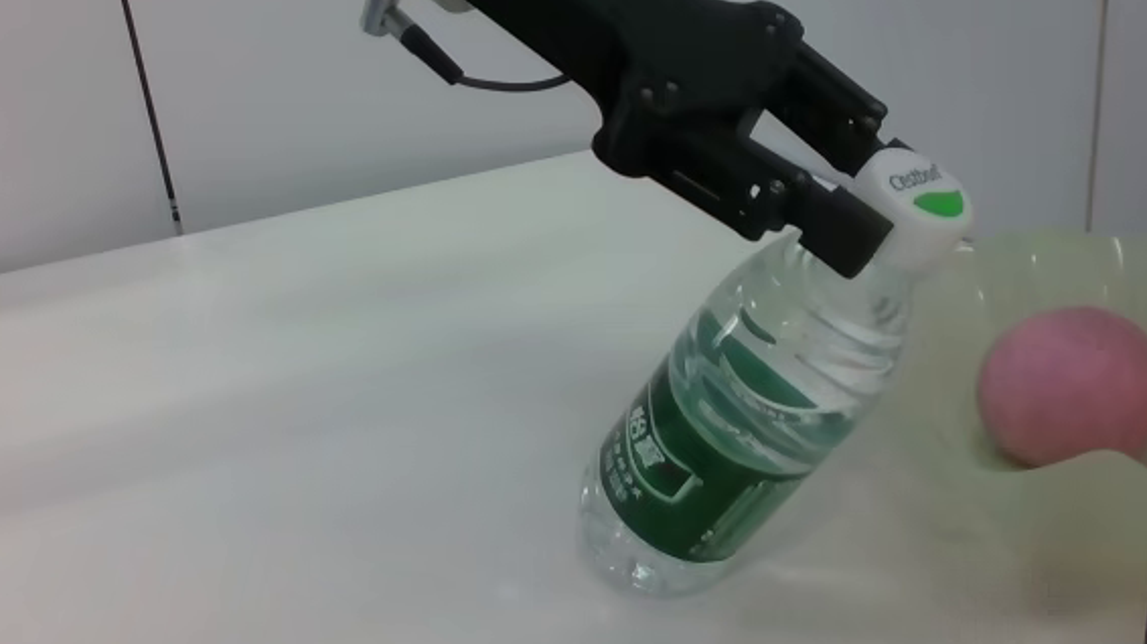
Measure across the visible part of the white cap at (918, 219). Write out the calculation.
Physical size ≈ 3.8 cm
Opposite edges: (893, 148), (935, 266)
Size in the image = √((935 - 893)² + (266 - 148)²) = 125 px
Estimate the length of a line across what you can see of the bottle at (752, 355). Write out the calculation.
Physical size ≈ 5.7 cm
Opposite edges: (700, 311), (845, 434)
Size in the image = √((845 - 700)² + (434 - 311)²) = 190 px
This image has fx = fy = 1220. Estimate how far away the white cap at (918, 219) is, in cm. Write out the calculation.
Depth = focal length · physical size / size in the image = 1220 · 3.8 / 125 = 37.1 cm
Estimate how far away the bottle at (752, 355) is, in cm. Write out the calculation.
Depth = focal length · physical size / size in the image = 1220 · 5.7 / 190 = 36.6 cm
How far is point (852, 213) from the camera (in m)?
0.35
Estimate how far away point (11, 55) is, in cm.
79.3
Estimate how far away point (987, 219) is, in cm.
68.4
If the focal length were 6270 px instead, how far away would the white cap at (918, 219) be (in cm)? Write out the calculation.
Depth = focal length · physical size / size in the image = 6270 · 3.8 / 125 = 190.6 cm
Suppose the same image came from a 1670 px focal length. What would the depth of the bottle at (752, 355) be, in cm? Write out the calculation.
Depth = focal length · physical size / size in the image = 1670 · 5.7 / 190 = 50.1 cm
